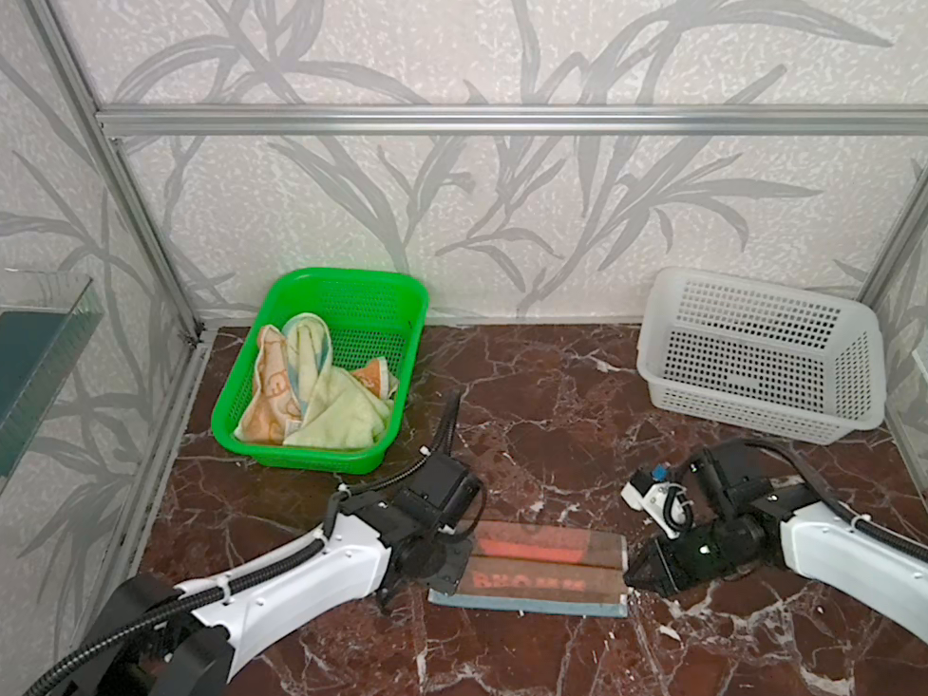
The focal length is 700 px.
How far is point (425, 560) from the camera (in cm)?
66.9
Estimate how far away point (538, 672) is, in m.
0.861
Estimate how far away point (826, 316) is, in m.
1.152
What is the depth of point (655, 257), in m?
1.190
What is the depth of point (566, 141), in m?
1.021
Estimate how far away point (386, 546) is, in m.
0.603
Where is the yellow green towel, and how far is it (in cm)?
(338, 409), 103.8 cm
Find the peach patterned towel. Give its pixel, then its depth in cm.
(273, 410), 103.4 cm
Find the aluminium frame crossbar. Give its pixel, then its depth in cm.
(486, 119), 96.7 cm
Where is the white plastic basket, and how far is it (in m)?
(805, 365), 1.175 m
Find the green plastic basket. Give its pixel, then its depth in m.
(320, 379), 1.066 m
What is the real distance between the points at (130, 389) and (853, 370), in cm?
114.0
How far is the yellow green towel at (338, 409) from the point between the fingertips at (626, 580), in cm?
47.7
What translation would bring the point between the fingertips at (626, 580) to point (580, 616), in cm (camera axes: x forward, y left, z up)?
3.5, 5.2, -5.7
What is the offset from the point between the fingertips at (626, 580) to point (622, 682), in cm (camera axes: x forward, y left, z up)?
-1.7, 0.8, -11.9
